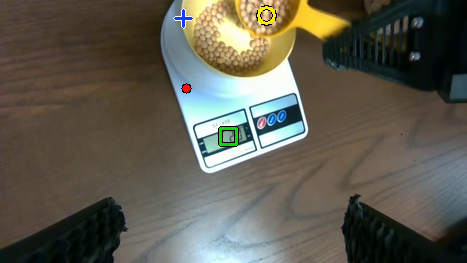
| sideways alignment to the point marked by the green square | left 0.4 inches |
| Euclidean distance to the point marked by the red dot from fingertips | 8.2 inches |
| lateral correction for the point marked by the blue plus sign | left 2.0 inches |
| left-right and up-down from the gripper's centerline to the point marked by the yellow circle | right 1.1 inches; up 2.8 inches |
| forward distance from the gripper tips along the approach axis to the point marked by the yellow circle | 6.3 inches |
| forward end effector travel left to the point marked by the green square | 7.4 inches |
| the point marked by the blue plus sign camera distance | 9.0 inches |
